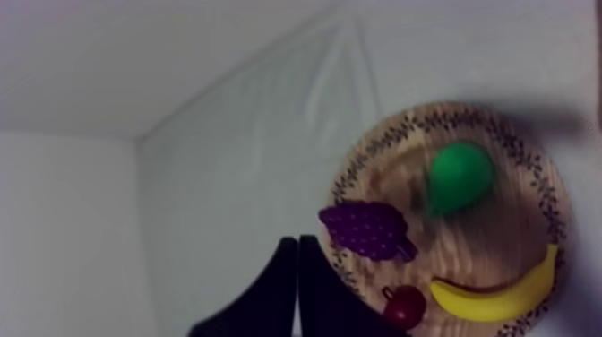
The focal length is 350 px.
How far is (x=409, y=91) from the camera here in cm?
40.9

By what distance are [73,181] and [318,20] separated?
719 millimetres

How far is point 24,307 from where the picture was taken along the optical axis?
584 mm

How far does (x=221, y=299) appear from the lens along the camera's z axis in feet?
2.001

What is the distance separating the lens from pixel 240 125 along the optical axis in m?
0.598

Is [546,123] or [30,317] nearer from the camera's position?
[546,123]

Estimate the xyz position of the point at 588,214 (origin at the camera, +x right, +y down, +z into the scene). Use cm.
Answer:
(28.4, 4.6, 27.2)

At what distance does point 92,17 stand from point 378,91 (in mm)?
422

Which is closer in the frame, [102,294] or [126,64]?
[126,64]

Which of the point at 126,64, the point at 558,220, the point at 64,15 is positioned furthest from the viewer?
the point at 126,64

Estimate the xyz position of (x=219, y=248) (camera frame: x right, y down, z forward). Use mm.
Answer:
(-170, 146, 619)

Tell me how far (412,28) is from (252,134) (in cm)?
31.1

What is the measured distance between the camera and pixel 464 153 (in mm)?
311

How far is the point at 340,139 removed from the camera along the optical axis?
468mm

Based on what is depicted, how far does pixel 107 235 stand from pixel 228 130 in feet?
1.593

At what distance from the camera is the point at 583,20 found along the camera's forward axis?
0.896 ft

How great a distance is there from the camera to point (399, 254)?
403 millimetres

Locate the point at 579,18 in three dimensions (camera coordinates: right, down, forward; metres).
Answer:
(0.299, -0.169, 0.276)

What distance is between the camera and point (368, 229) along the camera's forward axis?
1.242 ft

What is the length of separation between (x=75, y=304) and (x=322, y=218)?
0.713 meters

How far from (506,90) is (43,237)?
0.972 meters

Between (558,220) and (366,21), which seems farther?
(366,21)

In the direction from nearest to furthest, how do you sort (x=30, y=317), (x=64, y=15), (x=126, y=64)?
(x=64, y=15), (x=126, y=64), (x=30, y=317)
